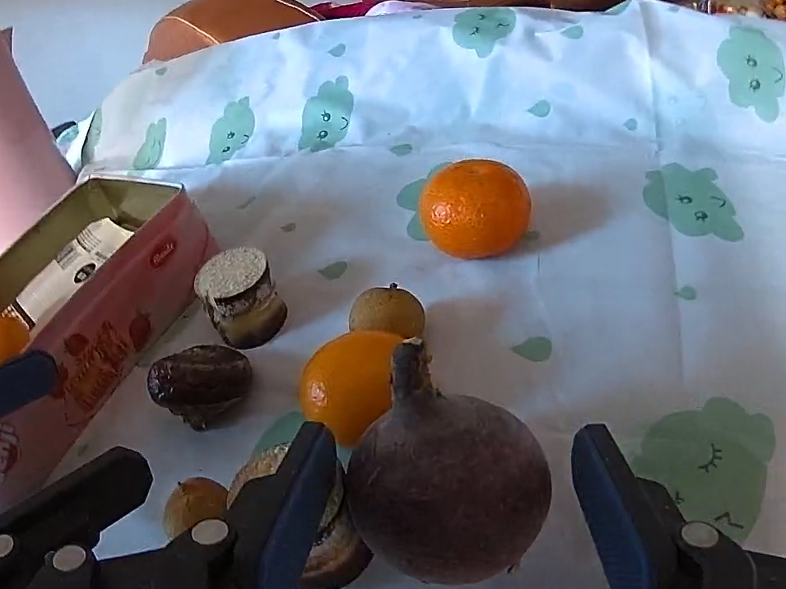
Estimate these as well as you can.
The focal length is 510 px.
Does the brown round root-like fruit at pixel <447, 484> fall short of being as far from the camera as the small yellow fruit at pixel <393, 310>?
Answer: yes
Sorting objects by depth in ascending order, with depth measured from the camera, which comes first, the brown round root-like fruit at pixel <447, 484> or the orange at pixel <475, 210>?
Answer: the brown round root-like fruit
